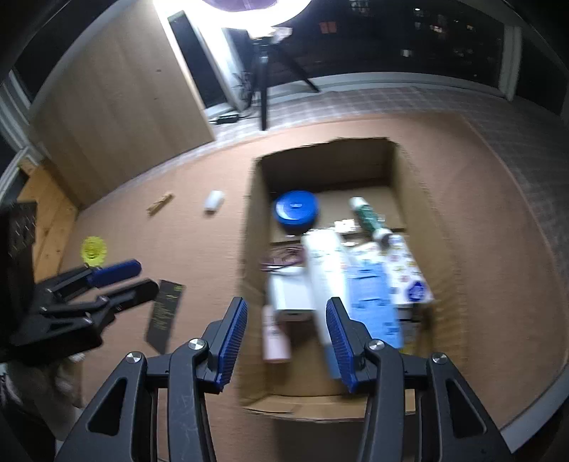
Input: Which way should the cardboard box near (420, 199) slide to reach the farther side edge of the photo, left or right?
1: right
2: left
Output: 2
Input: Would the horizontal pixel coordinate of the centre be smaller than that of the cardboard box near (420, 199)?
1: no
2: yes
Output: 2
